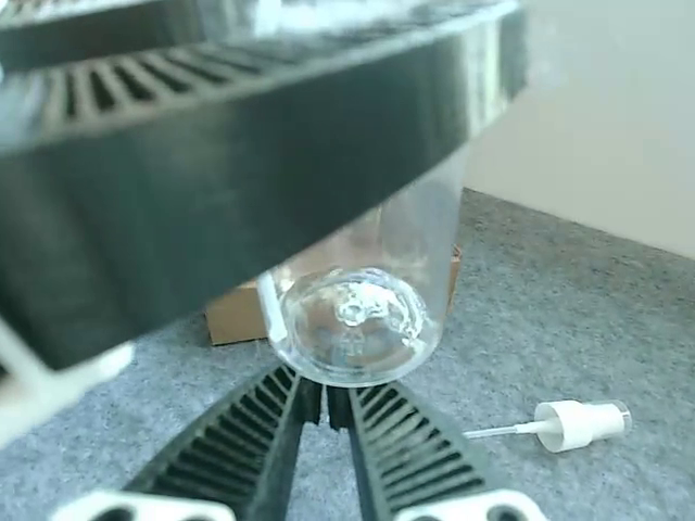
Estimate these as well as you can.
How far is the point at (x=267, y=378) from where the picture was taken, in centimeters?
10.8 cm.

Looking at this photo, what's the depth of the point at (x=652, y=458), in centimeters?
23.3 cm.

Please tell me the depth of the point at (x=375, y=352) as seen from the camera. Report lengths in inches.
4.2 in.

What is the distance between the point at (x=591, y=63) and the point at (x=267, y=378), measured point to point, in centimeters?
37.9 cm.

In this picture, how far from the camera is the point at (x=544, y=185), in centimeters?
43.7 cm.

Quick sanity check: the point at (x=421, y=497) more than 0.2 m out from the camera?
No.

